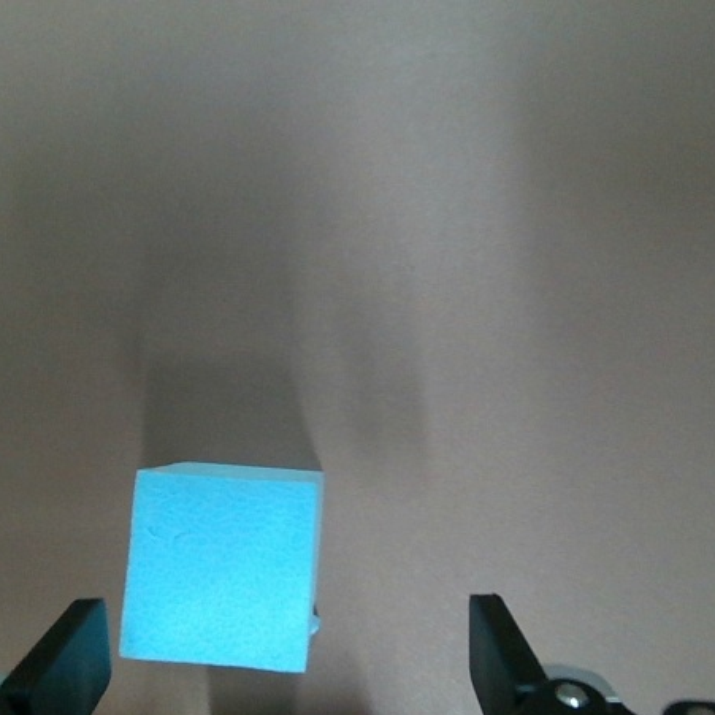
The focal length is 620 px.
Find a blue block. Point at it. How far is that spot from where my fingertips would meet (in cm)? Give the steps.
Where the fingertips would meet: pixel (289, 606), depth ~ 16.4 cm
Blue block: pixel (222, 535), depth ~ 19.5 cm
Ahead = object depth - fingertip depth = 19.5 - 16.4 = 3.1 cm
Right of the fingertips ~ -2.3 cm
Down from the fingertips ~ -1.1 cm
Total distance = sqrt(ahead**2 + right**2 + down**2) = sqrt(3.1**2 + (-2.3)**2 + (-1.1)**2) = 4.0 cm
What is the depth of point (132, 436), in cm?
26.0
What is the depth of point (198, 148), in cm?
27.3
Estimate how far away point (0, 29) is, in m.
0.28
